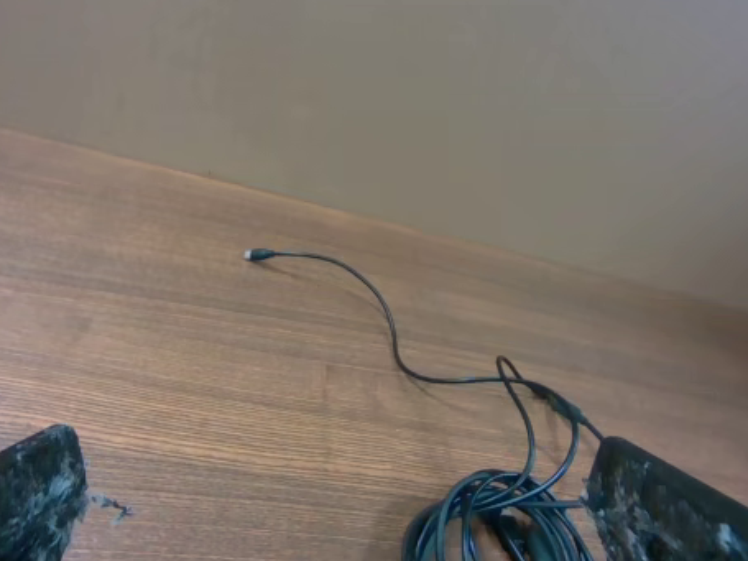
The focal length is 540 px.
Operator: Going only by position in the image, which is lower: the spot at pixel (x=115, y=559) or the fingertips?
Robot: In the image, the spot at pixel (x=115, y=559) appears lower than the fingertips.
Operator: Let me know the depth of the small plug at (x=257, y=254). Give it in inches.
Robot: Depth: 19 inches.
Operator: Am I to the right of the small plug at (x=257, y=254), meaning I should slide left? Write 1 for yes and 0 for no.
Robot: 1
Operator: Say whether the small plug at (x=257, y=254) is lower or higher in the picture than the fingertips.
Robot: The small plug at (x=257, y=254) is higher in the picture.
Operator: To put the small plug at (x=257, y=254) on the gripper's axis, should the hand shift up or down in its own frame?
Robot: It's down in the gripper's frame.
